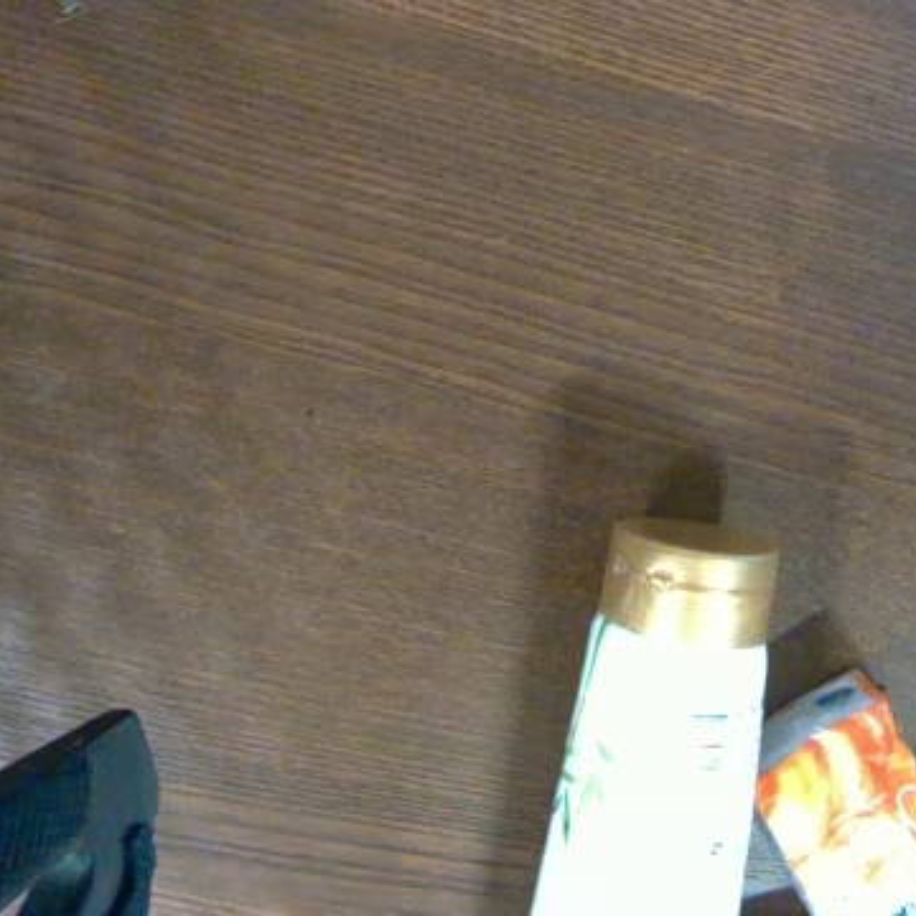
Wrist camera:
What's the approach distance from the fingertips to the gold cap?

about 4.3 inches

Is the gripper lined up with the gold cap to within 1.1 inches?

no

